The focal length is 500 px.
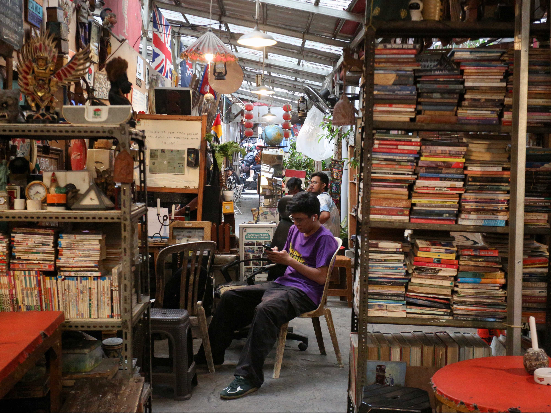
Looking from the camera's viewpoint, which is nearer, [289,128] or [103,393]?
[103,393]

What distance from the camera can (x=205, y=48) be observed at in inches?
234

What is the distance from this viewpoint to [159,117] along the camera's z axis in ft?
16.3

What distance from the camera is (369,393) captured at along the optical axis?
2.38 metres

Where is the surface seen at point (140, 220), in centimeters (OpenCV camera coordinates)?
(-87, 9, 328)

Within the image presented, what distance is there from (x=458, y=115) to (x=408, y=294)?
39.0 inches

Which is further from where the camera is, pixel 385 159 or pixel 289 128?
pixel 289 128

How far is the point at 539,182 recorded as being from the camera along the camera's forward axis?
8.90 ft

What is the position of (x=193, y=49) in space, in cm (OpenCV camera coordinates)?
(-98, -186, 597)

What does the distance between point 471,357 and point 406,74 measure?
157 centimetres

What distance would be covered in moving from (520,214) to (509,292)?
404 mm

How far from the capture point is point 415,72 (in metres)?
2.65

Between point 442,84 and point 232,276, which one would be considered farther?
point 232,276

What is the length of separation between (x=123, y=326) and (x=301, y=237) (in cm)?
180

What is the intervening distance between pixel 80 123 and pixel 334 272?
3.49m

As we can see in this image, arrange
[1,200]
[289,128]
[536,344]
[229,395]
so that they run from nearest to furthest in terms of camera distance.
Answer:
[536,344] → [1,200] → [229,395] → [289,128]

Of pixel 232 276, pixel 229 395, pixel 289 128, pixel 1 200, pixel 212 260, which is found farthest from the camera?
pixel 289 128

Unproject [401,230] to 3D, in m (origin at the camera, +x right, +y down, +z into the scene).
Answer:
(0.73, 0.14, 2.93)

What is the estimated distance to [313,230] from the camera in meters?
3.85

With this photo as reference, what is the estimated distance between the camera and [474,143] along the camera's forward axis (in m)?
2.68

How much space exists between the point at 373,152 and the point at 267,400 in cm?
177

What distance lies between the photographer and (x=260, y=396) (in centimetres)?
335

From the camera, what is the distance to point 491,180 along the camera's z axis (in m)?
2.66
